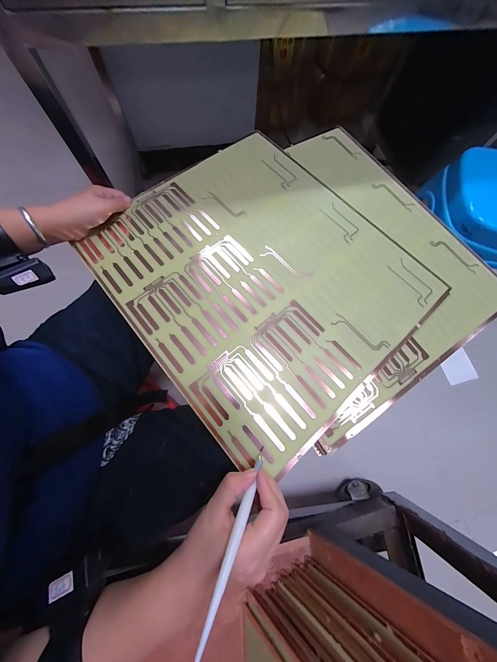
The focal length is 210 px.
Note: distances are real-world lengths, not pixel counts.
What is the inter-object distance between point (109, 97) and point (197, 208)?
93.6 cm

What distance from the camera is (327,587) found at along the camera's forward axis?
326 millimetres

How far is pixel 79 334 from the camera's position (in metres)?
0.356

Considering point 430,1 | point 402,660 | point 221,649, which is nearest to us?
point 402,660

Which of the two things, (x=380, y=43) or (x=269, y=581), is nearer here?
(x=269, y=581)

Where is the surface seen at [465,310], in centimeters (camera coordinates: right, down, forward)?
(37.3, -3.5, 36.5)

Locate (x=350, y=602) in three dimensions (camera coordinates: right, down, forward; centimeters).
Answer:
(14.3, 38.2, 29.9)

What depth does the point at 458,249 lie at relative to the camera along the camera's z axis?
0.379m

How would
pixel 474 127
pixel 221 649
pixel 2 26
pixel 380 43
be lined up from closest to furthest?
pixel 2 26, pixel 221 649, pixel 474 127, pixel 380 43

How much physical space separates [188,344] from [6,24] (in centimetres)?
47.6

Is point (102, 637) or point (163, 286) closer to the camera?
point (102, 637)

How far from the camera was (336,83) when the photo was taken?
1073 millimetres

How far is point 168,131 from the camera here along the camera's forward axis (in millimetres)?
983

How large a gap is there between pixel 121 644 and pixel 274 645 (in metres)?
0.231

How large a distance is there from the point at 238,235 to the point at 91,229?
24.0cm

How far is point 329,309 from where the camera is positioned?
327mm

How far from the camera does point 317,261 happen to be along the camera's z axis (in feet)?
1.160

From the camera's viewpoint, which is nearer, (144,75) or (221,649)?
(221,649)

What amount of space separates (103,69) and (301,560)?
1489 millimetres

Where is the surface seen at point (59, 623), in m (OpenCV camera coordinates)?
(-0.175, 0.272, 0.197)

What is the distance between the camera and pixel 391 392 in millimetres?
294

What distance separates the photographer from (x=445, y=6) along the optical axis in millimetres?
430

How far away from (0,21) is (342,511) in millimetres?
974
